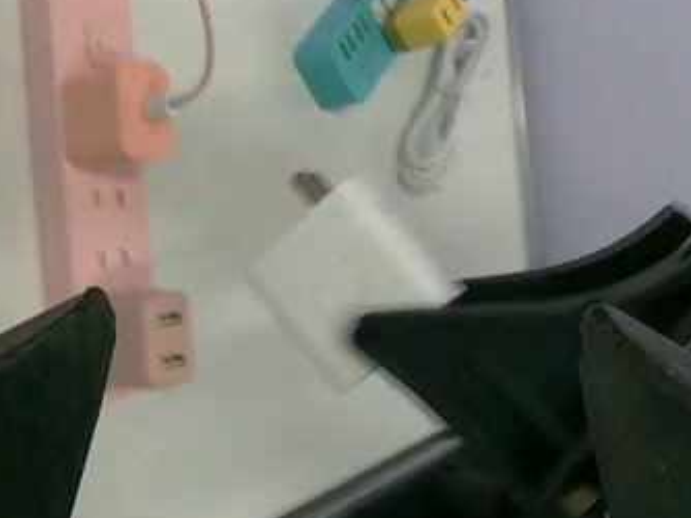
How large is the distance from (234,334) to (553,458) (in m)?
0.257

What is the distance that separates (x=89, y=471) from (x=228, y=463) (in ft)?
0.302

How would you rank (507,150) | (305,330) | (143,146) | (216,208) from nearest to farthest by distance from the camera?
(305,330)
(143,146)
(216,208)
(507,150)

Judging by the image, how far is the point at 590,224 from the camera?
82.7 cm

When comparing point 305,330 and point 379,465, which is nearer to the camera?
point 305,330

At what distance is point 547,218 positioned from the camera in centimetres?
85.6

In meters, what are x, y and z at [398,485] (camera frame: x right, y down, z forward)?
(0.038, 0.162, 0.587)

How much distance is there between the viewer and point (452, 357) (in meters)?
0.263

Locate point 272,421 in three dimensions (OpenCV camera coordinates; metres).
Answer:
(-0.044, 0.099, 0.502)

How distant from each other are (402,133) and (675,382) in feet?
1.736

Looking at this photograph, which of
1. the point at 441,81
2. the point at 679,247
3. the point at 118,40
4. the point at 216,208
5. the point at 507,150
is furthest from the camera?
the point at 507,150

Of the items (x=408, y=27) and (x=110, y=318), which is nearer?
(x=110, y=318)

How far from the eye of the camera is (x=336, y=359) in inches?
11.07

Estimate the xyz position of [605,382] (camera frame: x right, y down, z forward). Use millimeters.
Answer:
(43, 20, 133)

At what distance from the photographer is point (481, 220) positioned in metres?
0.712

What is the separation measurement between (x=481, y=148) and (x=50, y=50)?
437 mm

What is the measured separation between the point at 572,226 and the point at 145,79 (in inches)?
23.34

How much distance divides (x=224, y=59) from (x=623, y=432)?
398 mm

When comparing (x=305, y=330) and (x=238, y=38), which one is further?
(x=238, y=38)

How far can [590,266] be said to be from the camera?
0.939ft

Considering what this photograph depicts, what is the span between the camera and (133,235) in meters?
0.390

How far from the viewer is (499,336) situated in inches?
10.11

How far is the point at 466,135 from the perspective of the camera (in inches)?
27.45
